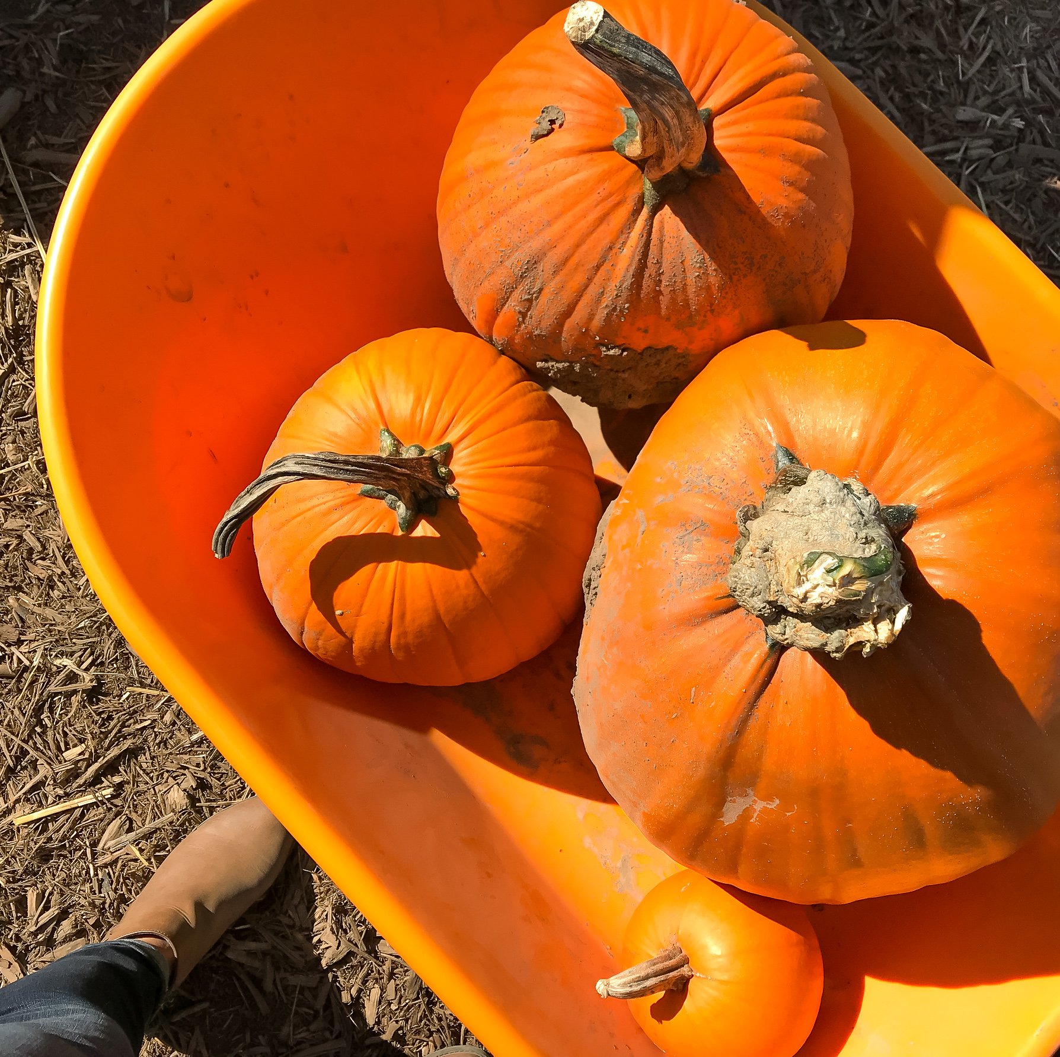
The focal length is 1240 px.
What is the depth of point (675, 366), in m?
0.919
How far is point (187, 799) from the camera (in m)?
1.176
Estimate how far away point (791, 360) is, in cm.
83.3
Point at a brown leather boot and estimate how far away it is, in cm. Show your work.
Location: (207, 885)
Opposite edges: (152, 945), (273, 815)
Apparent span = sqrt((273 - 152)^2 + (945 - 815)^2) = 178 px
Real span ≈ 16.0 cm
Depth = focal length * real span / apparent span = 1240 * 16.0 / 178 = 111.5 cm
